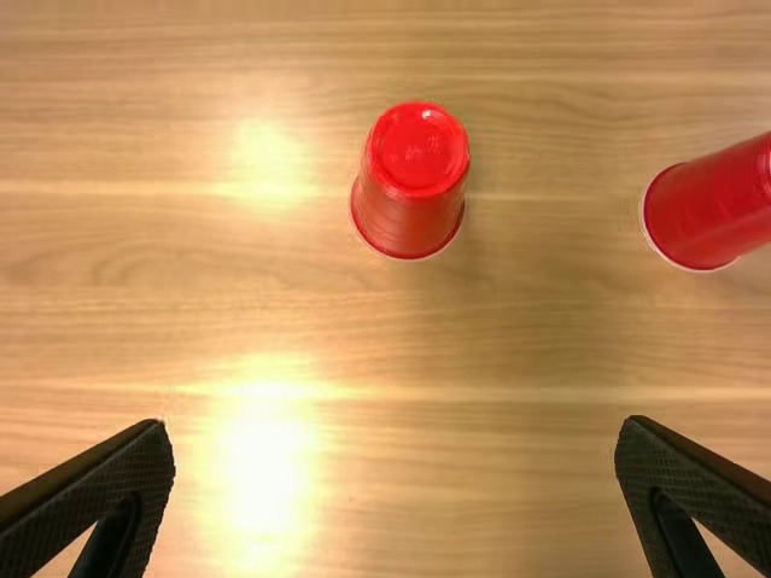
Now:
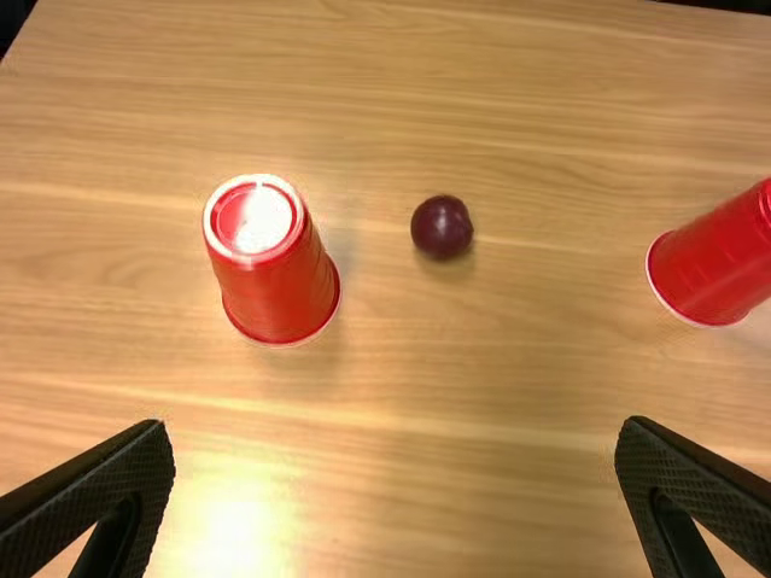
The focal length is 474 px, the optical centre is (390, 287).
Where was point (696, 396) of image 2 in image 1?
[681, 341]
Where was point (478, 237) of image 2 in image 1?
[465, 194]
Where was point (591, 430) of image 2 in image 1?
[583, 383]
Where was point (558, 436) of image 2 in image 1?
[547, 391]
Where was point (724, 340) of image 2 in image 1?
[712, 283]
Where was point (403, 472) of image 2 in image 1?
[405, 437]
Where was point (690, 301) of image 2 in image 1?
[682, 246]
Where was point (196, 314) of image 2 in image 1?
[191, 306]
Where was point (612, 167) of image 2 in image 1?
[611, 93]
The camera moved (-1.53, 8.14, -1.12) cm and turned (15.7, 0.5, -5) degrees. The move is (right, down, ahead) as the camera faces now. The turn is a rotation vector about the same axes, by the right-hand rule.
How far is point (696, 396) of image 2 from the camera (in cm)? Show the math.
In image 1: (681, 341)
Lens distortion: small
Corrected for the turn = (681, 341) rotated by (-15.7, -0.5, 5) degrees = (686, 508)
Shift in y = 508 − 396 = 112 px
Pixels from centre = 508 − 287 = 221 px
Depth = (focal length × move down − pixels from centre × move ahead) ÷ shift = (474 × 8.14 − 221 × (-1.12)) ÷ 112 = (3858.36 − (-247.52)) ÷ 112 = 4105.88 ÷ 112 = 36.7 cm
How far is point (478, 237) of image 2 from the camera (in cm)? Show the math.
In image 1: (465, 194)
Lens distortion: small
Corrected for the turn = (465, 194) rotated by (-15.7, -0.5, 5) degrees = (462, 332)
Shift in y = 332 − 237 = 95 px
Pixels from centre = 332 − 287 = 45 px
Depth = (focal length × move down − pixels from centre × move ahead) ÷ shift = (474 × 8.14 − 45 × (-1.12)) ÷ 95 = (3858.36 − (-50.4)) ÷ 95 = 3908.76 ÷ 95 = 41.1 cm
